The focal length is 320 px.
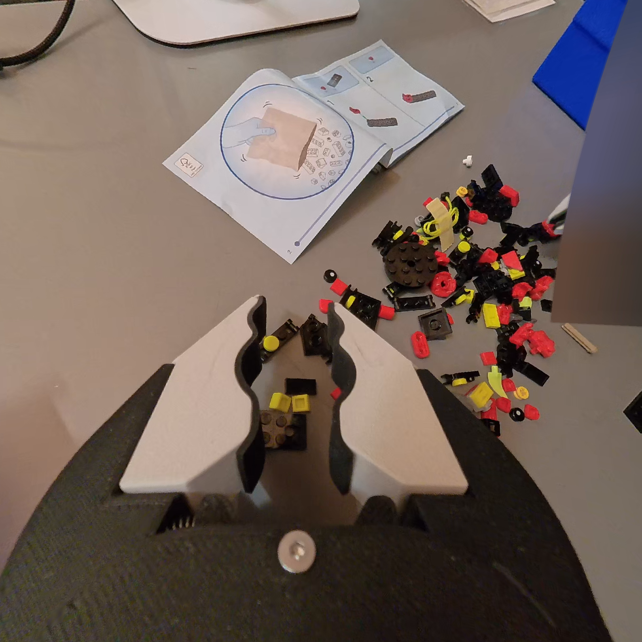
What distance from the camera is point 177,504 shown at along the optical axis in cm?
5.8

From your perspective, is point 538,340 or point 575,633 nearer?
point 575,633

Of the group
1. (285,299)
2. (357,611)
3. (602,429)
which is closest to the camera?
(357,611)

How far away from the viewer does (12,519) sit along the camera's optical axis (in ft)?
0.359

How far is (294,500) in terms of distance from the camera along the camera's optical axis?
0.459 ft

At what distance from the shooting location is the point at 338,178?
20.5 cm

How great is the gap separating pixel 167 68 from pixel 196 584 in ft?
0.984

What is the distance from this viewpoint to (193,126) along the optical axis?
21.4cm

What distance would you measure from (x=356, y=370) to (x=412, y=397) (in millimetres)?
17

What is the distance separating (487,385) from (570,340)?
0.083m

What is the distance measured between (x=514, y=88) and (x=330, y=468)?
422mm

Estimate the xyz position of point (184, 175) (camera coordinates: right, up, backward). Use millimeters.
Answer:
(-84, 88, -195)

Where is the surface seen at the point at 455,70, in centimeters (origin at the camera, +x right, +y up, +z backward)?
(13.2, 24.8, -33.8)

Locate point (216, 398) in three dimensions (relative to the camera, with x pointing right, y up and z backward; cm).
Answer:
(-2.8, -2.1, -8.1)

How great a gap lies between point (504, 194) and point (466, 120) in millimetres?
89

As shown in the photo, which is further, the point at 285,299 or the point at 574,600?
the point at 285,299

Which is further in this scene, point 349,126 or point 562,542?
point 349,126

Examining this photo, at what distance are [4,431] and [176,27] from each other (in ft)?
0.960

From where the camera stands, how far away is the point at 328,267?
198 millimetres

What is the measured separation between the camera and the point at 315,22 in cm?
30.4

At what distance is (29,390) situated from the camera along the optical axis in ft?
0.418

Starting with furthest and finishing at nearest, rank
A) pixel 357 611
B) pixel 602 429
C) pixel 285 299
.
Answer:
1. pixel 602 429
2. pixel 285 299
3. pixel 357 611

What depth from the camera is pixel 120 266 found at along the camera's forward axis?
16.1cm
